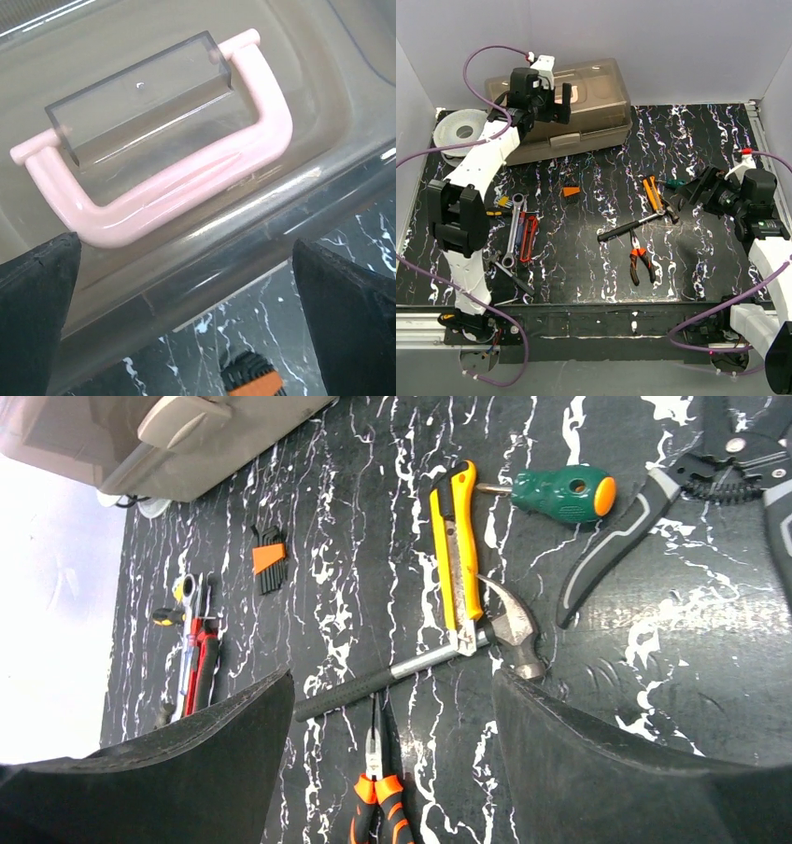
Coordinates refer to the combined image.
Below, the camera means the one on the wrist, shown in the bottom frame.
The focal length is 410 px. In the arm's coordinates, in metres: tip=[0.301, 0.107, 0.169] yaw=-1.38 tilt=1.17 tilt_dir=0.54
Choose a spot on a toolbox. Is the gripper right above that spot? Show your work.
Toolbox: pixel (214, 452)
Going straight down, the gripper lands at: (528, 680)
Error right in the picture ≈ -0.310 m
Error up in the picture ≈ 0.260 m
Picture right, in the arm's axes = (cos(yaw), sin(yaw)) = (cos(-1.38), sin(-1.38)) = (0.190, -0.982)
Picture up, in the arm's axes = (-sin(yaw), cos(yaw)) = (0.982, 0.190)
Move = error right × picture right + error up × picture up = -0.310 × (0.190, -0.982) + 0.260 × (0.982, 0.190) = (0.196, 0.354) m
Goal = tip + move = (0.301, 0.107) + (0.196, 0.354) = (0.497, 0.461) m
Distance to move = √(0.196² + 0.354²) = 0.405 m
Lined up (within 0.02 m)? 0.405 ≥ 0.02, so no
